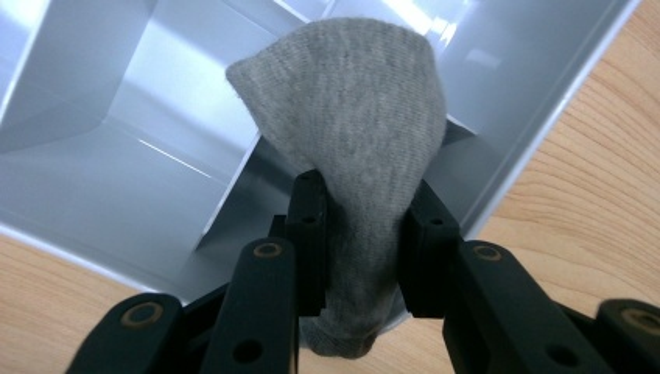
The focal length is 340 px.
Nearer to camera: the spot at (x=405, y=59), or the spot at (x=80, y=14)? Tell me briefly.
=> Closer: the spot at (x=405, y=59)
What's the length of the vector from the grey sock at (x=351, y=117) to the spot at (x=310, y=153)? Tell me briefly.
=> It comes to 1.7 centimeters.
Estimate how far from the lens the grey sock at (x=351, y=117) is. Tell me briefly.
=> Looks like 7.9 centimeters.
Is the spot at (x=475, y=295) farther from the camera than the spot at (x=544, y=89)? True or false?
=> False.
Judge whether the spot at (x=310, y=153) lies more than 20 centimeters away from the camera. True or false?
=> False.
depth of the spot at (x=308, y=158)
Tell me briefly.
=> 9.3 centimeters from the camera.
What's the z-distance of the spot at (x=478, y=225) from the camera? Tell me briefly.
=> 8.7 centimeters.
